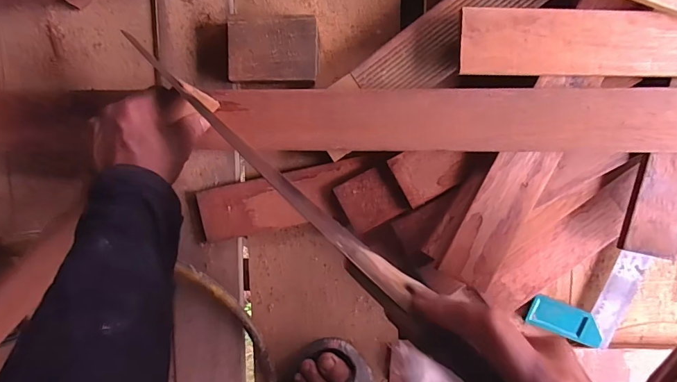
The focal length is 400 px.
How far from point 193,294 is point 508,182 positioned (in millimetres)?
394

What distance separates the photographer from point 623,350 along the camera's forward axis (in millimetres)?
534

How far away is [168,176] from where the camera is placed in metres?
0.369

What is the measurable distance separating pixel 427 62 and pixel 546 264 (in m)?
0.290

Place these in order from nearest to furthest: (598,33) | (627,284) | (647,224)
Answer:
(598,33) < (647,224) < (627,284)

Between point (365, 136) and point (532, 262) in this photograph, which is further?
point (532, 262)

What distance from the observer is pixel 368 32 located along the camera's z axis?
0.482m

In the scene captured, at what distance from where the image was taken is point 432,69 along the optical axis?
446 mm

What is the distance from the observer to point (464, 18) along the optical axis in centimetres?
41.0

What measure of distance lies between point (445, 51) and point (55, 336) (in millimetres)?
430

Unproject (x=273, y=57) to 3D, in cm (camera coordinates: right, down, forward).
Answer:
(-7.1, -14.7, 44.2)

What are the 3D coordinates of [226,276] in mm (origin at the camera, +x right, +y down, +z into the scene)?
(-142, 107, 509)

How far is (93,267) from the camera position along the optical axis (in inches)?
11.36

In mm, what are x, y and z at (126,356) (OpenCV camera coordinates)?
(-142, 111, 268)

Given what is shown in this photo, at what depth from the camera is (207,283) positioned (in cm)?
49.5

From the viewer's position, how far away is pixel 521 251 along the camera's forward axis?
0.507 m

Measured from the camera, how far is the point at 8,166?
19.46 inches

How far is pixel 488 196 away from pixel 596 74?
0.167 m

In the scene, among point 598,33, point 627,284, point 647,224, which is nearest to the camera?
point 598,33

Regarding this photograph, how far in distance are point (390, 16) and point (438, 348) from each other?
38.3 centimetres

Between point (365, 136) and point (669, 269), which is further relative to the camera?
point (669, 269)

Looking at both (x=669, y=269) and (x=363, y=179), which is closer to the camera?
(x=363, y=179)

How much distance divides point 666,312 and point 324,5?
58.9 centimetres
